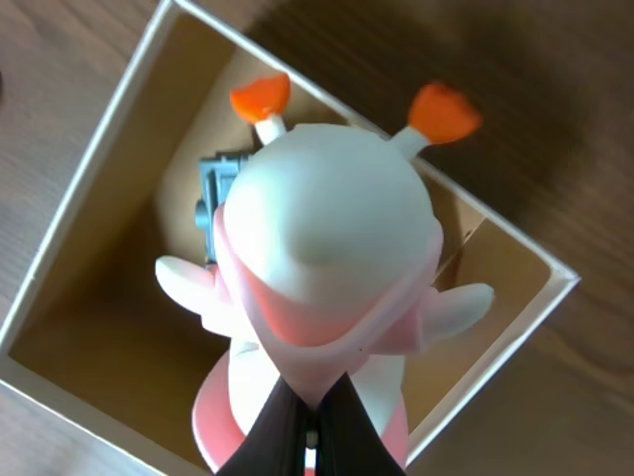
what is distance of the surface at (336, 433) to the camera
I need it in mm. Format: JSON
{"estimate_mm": 66}
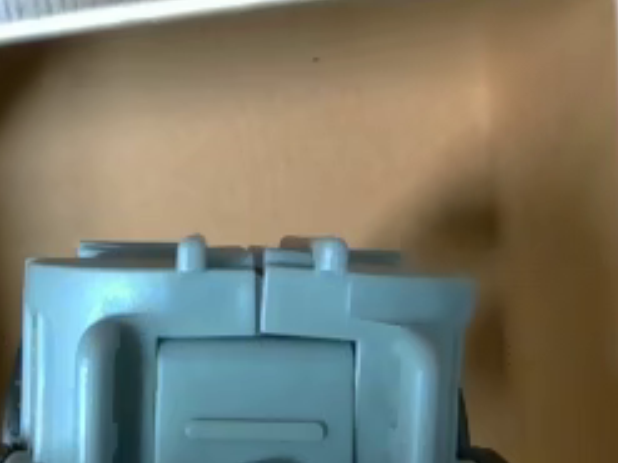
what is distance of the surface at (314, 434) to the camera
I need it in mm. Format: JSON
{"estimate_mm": 75}
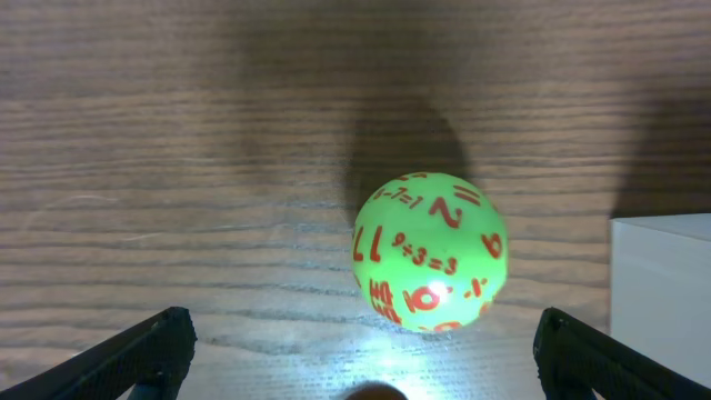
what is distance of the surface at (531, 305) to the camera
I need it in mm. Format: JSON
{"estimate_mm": 195}
